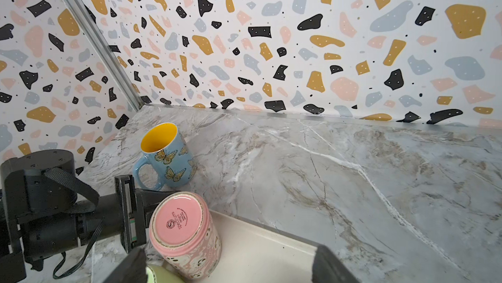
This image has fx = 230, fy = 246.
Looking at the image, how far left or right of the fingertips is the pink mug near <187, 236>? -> left 0.055 m
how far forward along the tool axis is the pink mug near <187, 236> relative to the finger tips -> approx. 0.156 m
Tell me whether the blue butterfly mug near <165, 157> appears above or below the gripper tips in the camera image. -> above
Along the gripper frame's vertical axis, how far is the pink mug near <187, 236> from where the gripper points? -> down 0.178 m
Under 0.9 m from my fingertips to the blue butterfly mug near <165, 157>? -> yes
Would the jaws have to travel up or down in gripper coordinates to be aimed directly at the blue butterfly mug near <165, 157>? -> down
